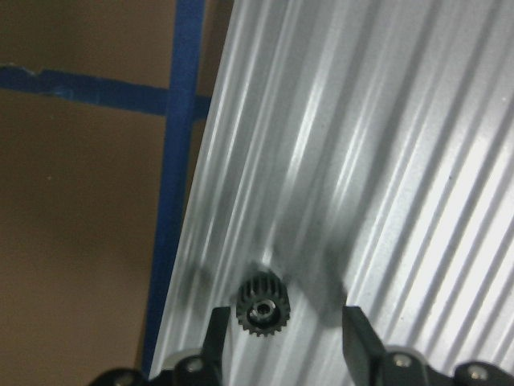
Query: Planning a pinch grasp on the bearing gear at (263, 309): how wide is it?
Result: Approx. 20 millimeters.
